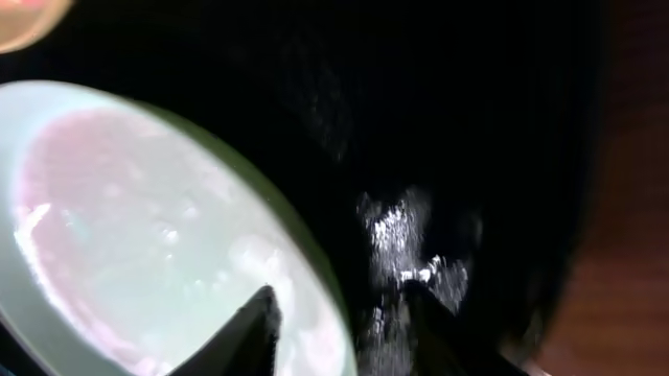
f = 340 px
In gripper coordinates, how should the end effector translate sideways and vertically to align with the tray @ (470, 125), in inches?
Move the gripper 1.4 in right and 1.9 in up.
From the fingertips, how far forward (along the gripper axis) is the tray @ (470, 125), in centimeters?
Still 1.4 cm.
